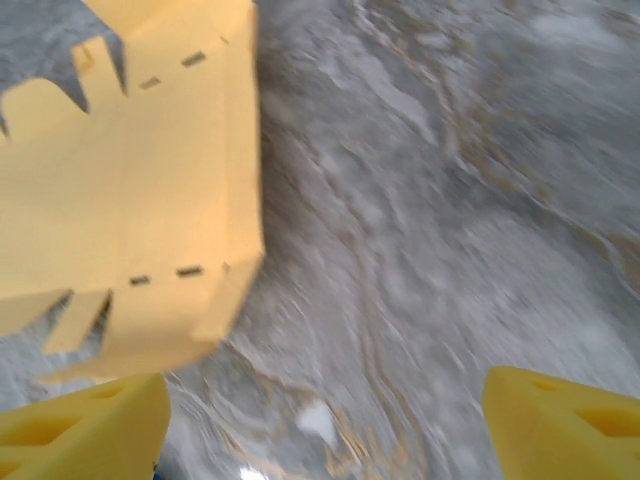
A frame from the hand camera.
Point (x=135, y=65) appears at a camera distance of 296 millimetres.
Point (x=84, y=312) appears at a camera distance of 258 millimetres.
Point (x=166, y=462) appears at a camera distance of 220 millimetres.
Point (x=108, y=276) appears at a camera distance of 267 millimetres.
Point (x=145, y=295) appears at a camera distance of 245 millimetres.
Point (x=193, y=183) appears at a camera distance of 253 millimetres.
